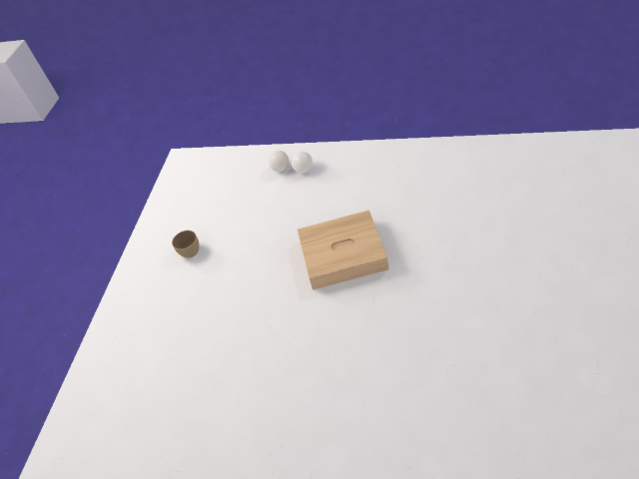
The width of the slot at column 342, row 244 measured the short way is 1.9cm.
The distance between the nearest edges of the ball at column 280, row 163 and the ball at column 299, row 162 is 0.8cm.
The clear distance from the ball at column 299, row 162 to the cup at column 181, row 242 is 23.4cm.
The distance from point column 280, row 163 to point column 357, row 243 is 27.1cm.
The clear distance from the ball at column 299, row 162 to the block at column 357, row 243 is 16.0cm.
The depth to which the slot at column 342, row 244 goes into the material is 0.4cm.
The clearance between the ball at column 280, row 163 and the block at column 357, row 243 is 18.3cm.
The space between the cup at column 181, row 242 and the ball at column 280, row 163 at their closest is 20.9cm.
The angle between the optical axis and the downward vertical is 42 deg.
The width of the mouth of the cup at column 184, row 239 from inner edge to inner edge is 4.3cm.
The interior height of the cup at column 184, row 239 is 2.8cm.
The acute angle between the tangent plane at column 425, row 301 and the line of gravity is 90 deg.
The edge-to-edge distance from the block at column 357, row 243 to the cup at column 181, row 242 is 18.4cm.
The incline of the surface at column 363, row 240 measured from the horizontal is 0 deg.
